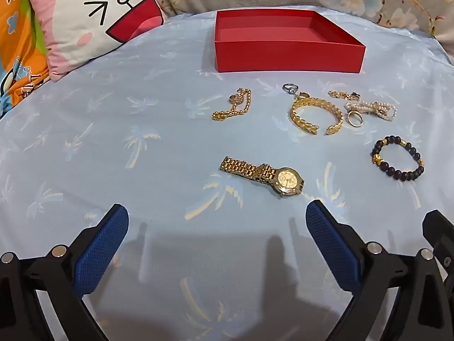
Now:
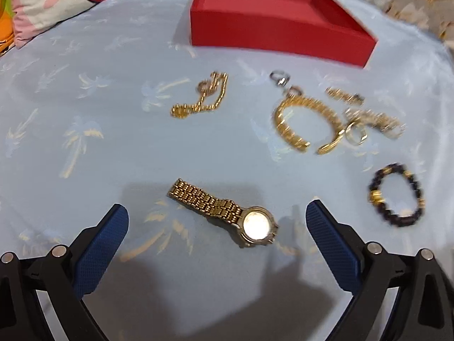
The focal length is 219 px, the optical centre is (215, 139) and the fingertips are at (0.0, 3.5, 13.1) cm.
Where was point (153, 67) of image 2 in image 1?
[191, 89]
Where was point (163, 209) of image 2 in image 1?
[217, 179]
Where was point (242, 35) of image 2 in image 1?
[257, 59]
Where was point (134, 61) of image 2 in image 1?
[173, 86]
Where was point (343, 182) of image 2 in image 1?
[349, 152]
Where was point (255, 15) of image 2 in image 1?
[266, 42]
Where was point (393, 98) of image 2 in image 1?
[387, 92]
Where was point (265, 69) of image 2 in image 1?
[278, 83]
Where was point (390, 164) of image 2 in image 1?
[386, 137]
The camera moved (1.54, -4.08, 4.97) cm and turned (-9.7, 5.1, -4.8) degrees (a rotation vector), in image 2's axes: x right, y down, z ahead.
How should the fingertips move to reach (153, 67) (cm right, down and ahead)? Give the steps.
Same point in image 1: (191, 89)
Lens distortion: too large to triangulate
Estimated depth: about 21.4 cm
Right of the camera: about -6.5 cm
Down from the camera: about -7.5 cm
From the fingertips = (right, down, depth) - fingertips = (-6.5, -7.5, 21.4) - (0.0, 3.5, 13.1) = (-6.5, -11.0, 8.3) cm
Would the fingertips close on that exact spot? no
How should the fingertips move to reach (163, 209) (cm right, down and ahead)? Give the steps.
Same point in image 1: (217, 179)
Lens distortion: small
Corrected for the turn = (217, 179) rotated by (9.7, -5.1, 4.8) degrees = (196, 141)
Parallax in y = 141 - 209 = -68 px
Pixels from centre = 141 - 139 = 2 px
Depth = (focal length * move down - pixels from centre * move ahead) / parallax = (219 * (-4.08) - 2 * 4.97) / (-68) = (-893.52 - 9.94) / (-68) = -903.46 / (-68) = 13.3 cm
Right of the camera: about -3.3 cm
Down from the camera: about 4.5 cm
From the fingertips = (right, down, depth) - fingertips = (-3.3, 4.5, 13.3) - (0.0, 3.5, 13.1) = (-3.3, 1.0, 0.2) cm
Would the fingertips close on that exact spot? maybe
